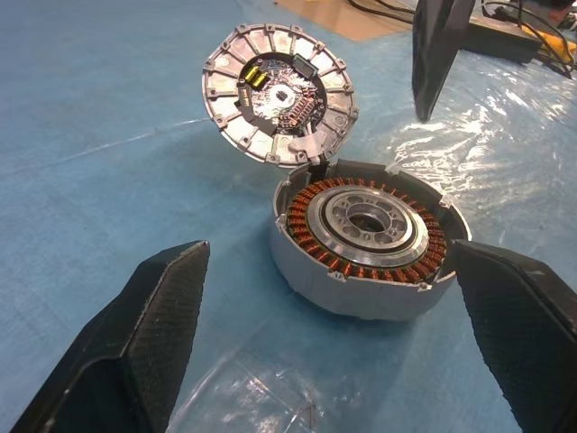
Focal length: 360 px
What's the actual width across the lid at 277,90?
About 0.089 m
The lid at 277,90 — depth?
About 0.210 m
